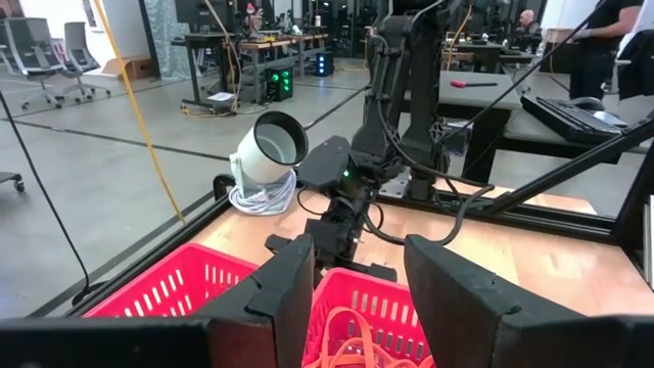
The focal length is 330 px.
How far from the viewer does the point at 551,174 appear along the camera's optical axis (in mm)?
572

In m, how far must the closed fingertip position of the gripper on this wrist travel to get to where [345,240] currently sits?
0.31

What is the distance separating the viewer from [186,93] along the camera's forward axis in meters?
5.15

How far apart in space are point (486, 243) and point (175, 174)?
273.4cm

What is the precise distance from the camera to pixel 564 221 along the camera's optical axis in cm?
62.1

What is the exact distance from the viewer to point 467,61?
131.50 inches

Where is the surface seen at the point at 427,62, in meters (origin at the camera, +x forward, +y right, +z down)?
(0.490, 0.146, -0.185)

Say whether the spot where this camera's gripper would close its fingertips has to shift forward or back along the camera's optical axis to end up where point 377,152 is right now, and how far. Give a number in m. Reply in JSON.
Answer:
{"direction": "forward", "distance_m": 0.319}

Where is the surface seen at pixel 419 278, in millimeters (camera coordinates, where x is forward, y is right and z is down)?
(93, 25, 26)

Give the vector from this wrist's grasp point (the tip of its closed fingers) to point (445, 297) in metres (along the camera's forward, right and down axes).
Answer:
(-0.032, 0.017, 0.007)

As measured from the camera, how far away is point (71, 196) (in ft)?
7.97

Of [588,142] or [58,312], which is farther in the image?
[58,312]

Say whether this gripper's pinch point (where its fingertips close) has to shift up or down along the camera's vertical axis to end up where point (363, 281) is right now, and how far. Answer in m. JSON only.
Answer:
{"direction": "down", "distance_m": 0.046}

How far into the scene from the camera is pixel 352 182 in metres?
0.43

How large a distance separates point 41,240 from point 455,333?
2.60 meters

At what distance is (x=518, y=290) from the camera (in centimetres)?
6.7

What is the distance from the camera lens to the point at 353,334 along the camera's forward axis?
0.766 feet

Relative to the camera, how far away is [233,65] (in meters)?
4.54

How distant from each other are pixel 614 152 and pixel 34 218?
2.94 meters

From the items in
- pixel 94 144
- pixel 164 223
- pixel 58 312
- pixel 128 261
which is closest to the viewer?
pixel 58 312

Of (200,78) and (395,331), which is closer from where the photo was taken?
(395,331)

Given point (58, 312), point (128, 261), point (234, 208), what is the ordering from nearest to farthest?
1. point (234, 208)
2. point (58, 312)
3. point (128, 261)

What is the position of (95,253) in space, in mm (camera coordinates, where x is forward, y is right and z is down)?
(1880, -1344, 378)

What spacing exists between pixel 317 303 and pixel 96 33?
6722 millimetres

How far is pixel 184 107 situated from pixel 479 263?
188.00 inches

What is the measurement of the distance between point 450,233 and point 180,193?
7.682 feet

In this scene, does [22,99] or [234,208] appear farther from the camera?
[22,99]
